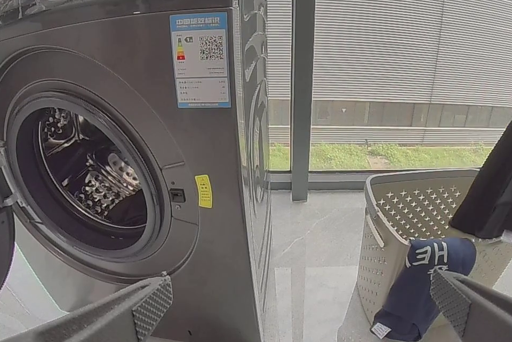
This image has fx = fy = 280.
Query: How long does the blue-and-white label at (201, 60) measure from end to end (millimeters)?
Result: The longest visible dimension of the blue-and-white label at (201, 60) is 108 mm.
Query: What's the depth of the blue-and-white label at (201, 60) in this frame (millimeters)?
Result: Along the camera's viewing axis, the blue-and-white label at (201, 60) is 297 mm out.
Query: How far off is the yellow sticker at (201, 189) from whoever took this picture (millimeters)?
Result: From the lens, the yellow sticker at (201, 189) is about 367 mm away.
